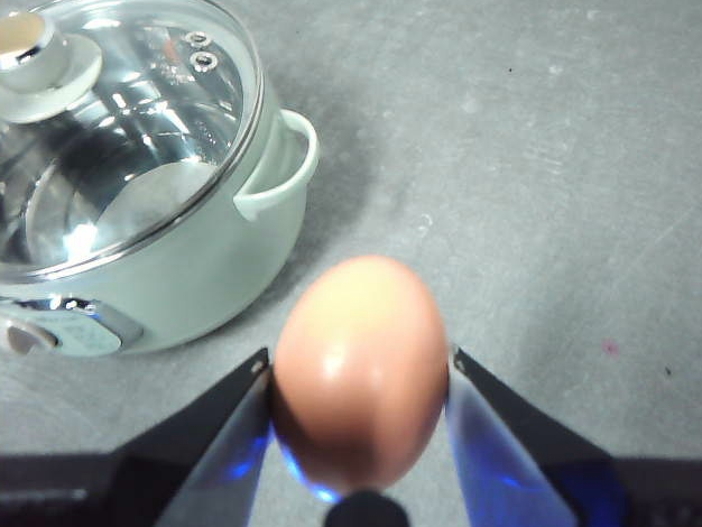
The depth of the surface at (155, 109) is 393 mm.
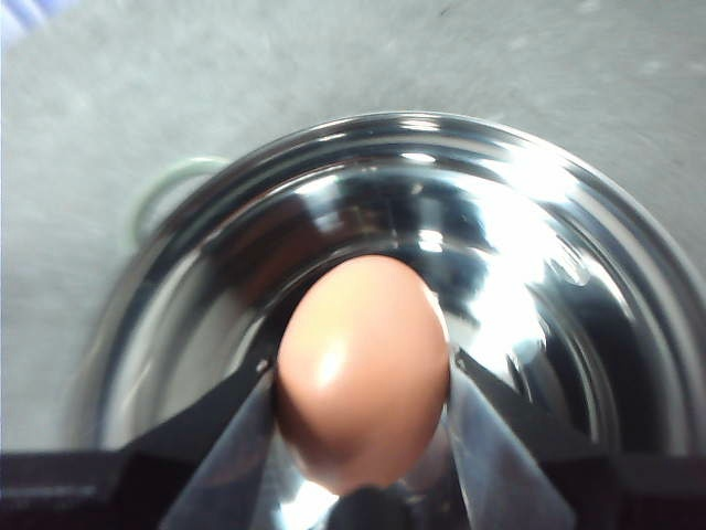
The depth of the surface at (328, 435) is 104 mm.
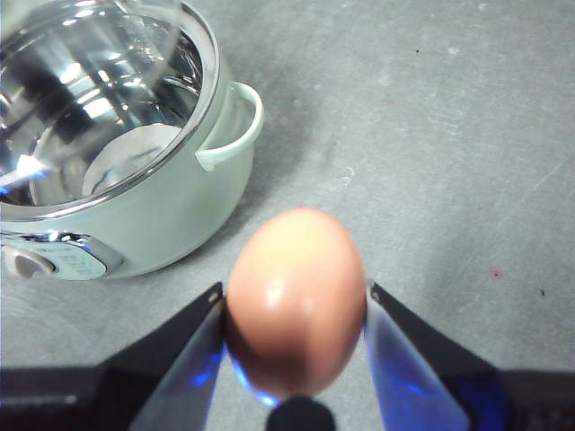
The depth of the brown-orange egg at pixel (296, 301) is 104 mm.
